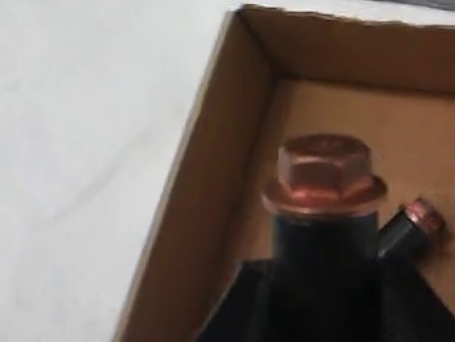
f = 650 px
right or left: to end up in the horizontal centre of the frame, which way does the copper bolt seen at (326, 179) move?
left
Hey, can you tell me if the copper bolt seen at (326, 179) is narrower than 0.04 metres?
yes
